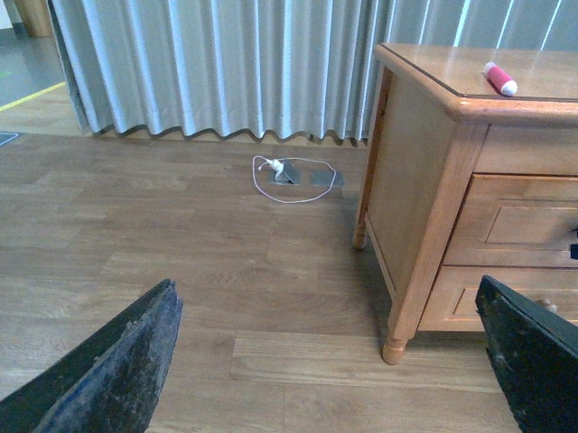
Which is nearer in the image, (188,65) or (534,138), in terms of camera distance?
(534,138)

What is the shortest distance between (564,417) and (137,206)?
3.908ft

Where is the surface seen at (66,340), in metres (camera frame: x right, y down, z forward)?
(-0.450, 0.241, 0.722)

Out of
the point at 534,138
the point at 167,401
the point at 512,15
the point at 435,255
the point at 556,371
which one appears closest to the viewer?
the point at 556,371

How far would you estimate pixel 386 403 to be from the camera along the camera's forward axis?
2.062 feet

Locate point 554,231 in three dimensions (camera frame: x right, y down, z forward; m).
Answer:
(0.370, 0.014, 0.497)

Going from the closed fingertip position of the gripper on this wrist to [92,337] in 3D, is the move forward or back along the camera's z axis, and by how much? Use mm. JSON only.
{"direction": "back", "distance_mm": 28}

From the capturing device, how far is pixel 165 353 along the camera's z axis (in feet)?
0.295

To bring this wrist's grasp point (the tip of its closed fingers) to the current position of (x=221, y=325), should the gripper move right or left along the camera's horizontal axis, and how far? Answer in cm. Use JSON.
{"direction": "left", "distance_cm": 15.4}

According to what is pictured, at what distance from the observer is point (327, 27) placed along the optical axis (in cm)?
133.4

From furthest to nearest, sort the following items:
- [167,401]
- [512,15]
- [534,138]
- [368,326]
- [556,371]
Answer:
[512,15]
[368,326]
[167,401]
[534,138]
[556,371]

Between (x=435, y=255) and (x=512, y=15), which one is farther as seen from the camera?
(x=512, y=15)

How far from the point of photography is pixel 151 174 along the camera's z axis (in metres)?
1.308

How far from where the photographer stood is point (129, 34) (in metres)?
1.322

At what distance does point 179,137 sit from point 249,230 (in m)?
0.782

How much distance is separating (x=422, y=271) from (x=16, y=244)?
3.353ft

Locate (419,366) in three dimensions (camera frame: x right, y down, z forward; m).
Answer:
(0.253, 0.281, 0.693)

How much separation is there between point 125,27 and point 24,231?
81.6 centimetres

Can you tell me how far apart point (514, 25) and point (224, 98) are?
3.617 ft

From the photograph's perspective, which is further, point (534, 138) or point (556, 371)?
point (534, 138)

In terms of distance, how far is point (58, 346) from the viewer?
709 mm

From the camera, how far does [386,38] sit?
1.322 m

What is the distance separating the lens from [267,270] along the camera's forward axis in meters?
0.920

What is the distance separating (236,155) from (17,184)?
0.766 m

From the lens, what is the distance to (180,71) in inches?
54.69

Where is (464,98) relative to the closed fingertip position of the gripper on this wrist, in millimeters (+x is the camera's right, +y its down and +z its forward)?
(180, -152, 286)

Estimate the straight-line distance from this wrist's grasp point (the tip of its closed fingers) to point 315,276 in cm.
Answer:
81.7
